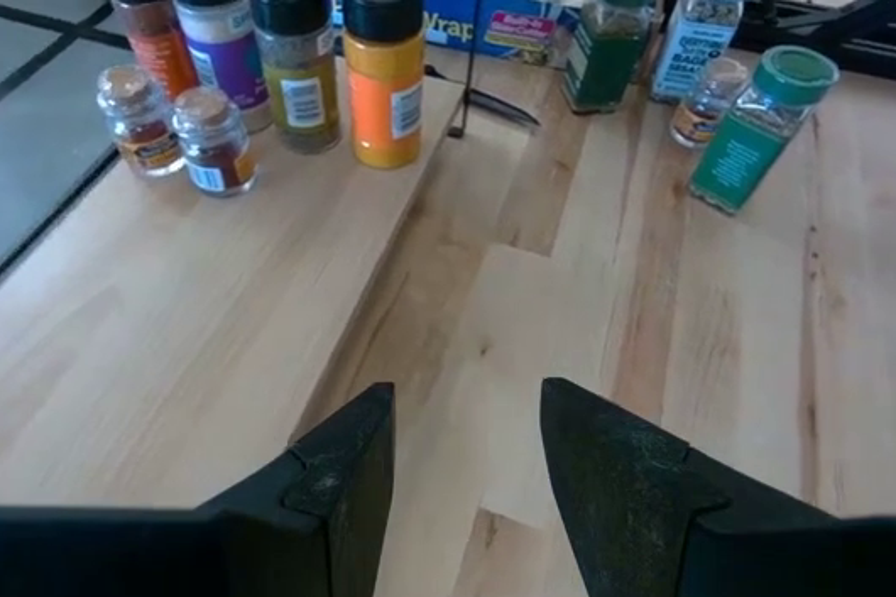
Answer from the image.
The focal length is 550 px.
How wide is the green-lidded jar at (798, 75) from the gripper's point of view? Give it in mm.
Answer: 42 mm.
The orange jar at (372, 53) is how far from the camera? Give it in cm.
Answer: 30.2 cm.
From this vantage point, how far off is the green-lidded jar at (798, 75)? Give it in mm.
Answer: 331 mm.
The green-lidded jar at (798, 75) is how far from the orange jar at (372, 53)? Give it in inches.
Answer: 10.2 in.
